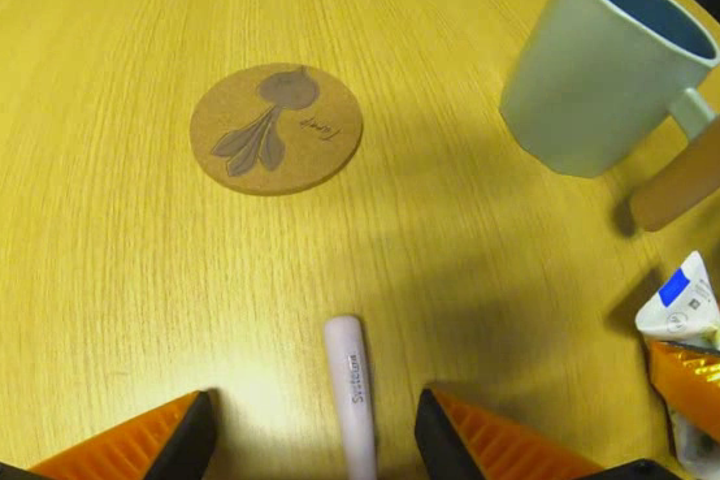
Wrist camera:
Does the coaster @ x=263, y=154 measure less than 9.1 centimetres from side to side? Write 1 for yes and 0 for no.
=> 1
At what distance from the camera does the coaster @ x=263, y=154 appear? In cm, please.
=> The coaster @ x=263, y=154 sits about 16 centimetres away.
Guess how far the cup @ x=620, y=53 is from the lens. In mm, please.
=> It's roughly 96 millimetres from the lens.
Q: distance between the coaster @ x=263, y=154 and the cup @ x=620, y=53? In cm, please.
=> Roughly 14 centimetres.
